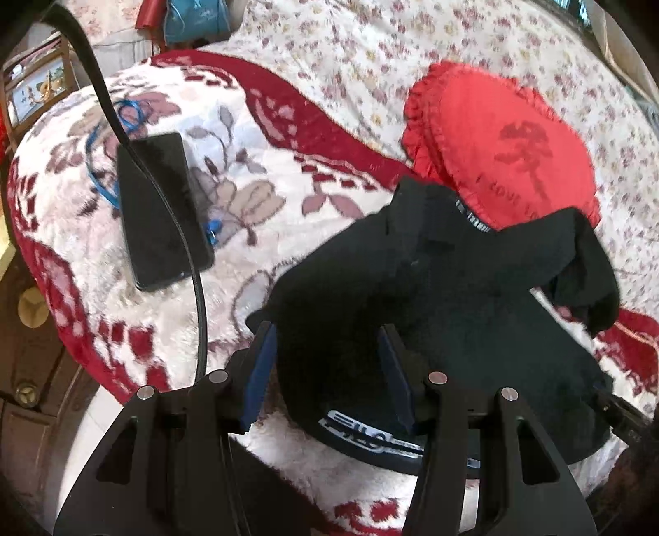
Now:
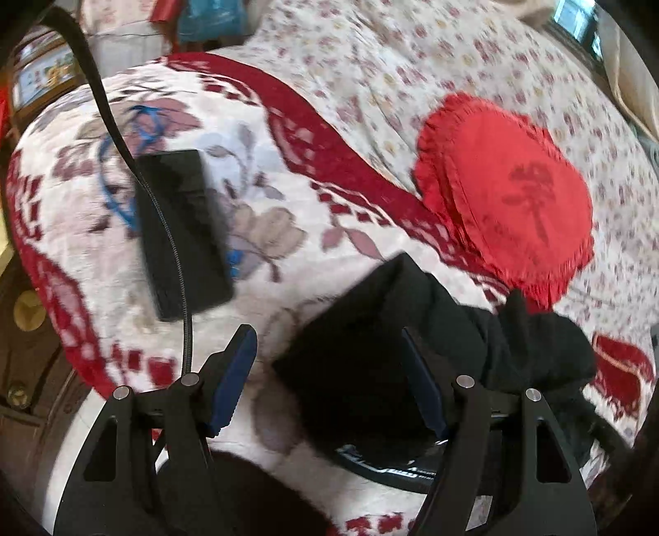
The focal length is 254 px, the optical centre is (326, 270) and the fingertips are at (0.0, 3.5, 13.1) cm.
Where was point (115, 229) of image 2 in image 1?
[101, 210]
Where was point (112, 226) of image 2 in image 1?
[98, 208]
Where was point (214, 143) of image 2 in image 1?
[194, 125]
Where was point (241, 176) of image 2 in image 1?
[222, 153]
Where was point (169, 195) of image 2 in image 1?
[151, 174]
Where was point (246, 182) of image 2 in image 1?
[227, 159]
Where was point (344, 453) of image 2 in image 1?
[328, 426]
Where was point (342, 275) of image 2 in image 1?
[322, 236]
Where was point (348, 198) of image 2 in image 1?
[332, 168]
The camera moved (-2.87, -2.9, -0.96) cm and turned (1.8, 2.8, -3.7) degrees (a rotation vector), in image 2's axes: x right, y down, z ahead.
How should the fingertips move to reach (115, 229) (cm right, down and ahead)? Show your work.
In image 1: (101, 210)
Lens distortion: too large to triangulate
Depth by eye ≈ 16.8 cm
Right of the camera ≈ -19.0 cm
Down from the camera ≈ -3.7 cm
Offset = (right, down, depth) - fingertips = (-19.0, -3.7, 16.8) - (0.0, 3.5, 13.1) = (-19.0, -7.2, 3.7) cm
Between the fingers? no
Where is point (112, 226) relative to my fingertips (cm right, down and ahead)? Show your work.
In image 1: (98, 208)
Lens distortion: too large to triangulate
Depth by eye ≈ 16.6 cm
Right of the camera ≈ -19.3 cm
Down from the camera ≈ -3.9 cm
Offset = (right, down, depth) - fingertips = (-19.3, -3.9, 16.6) - (0.0, 3.5, 13.1) = (-19.3, -7.4, 3.5) cm
Between the fingers? no
